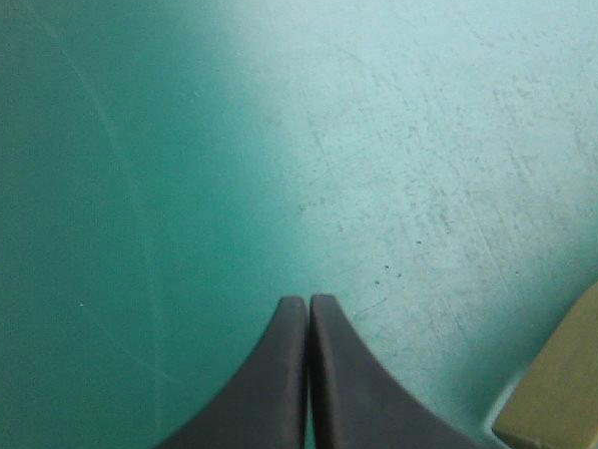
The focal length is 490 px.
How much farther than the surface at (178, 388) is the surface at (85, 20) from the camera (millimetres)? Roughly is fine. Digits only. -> 95
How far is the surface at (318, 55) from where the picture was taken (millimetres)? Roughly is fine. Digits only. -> 405
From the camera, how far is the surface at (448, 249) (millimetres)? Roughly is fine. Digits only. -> 351
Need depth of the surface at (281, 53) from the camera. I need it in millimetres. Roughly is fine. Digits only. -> 407
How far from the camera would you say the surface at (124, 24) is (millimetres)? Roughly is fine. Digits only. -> 426
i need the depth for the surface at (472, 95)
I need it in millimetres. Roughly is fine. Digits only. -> 385
